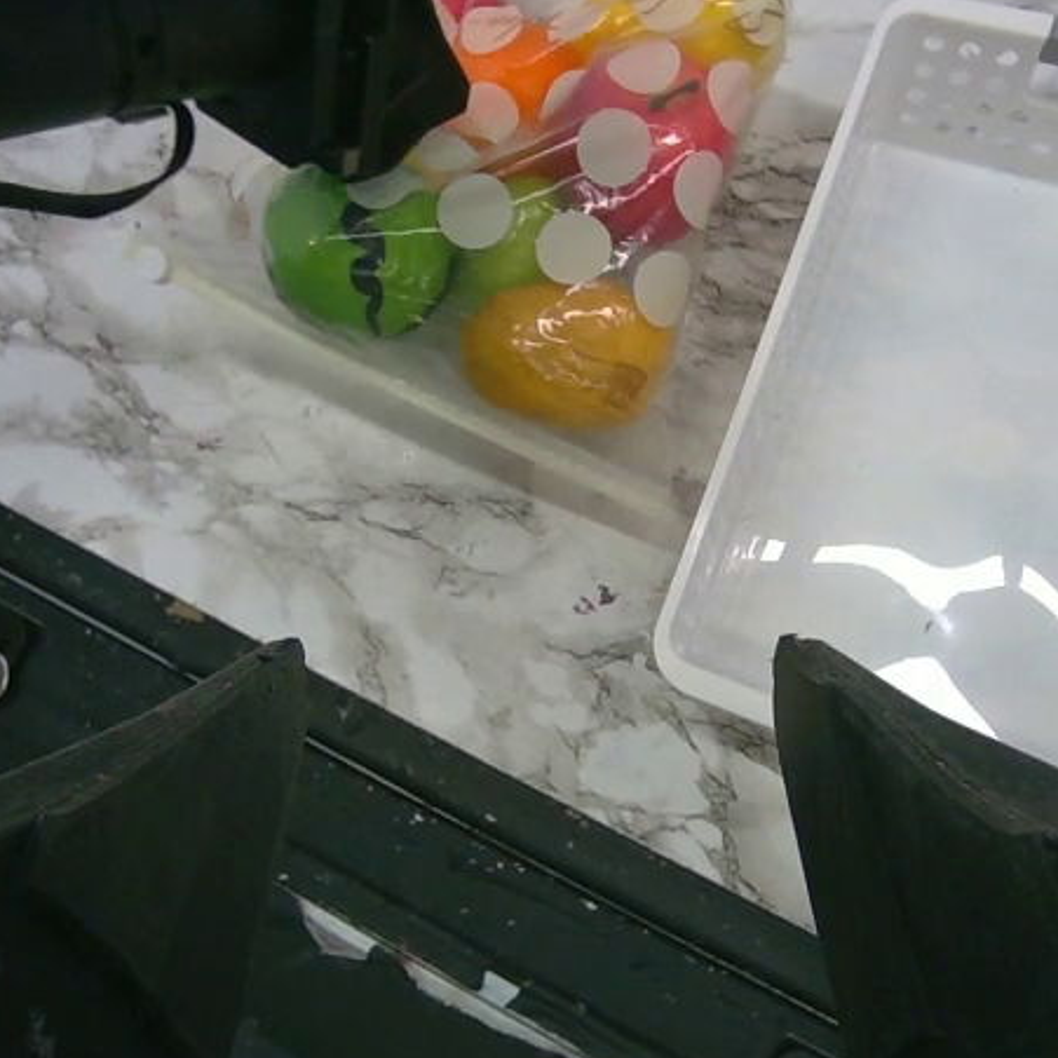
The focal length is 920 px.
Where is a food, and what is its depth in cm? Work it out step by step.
Position in the image: (355, 252)
Opposite edges: (266, 244), (451, 259)
Apparent size = √((451 - 266)² + (259 - 244)²) = 186 px
Actual size ≈ 7.9 cm
Distance = focal length × actual size / apparent size = 920 × 7.9 / 186 = 39.1 cm
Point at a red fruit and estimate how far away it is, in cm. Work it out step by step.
Position in the image: (653, 118)
Opposite edges: (617, 240), (673, 44)
Apparent size = √((673 - 617)² + (240 - 44)²) = 204 px
Actual size ≈ 8.5 cm
Distance = focal length × actual size / apparent size = 920 × 8.5 / 204 = 38.3 cm
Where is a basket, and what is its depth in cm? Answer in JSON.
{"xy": [1019, 470], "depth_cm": 40.6}
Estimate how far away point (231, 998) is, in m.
0.12
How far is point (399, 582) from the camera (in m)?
0.45
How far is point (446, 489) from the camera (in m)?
0.45
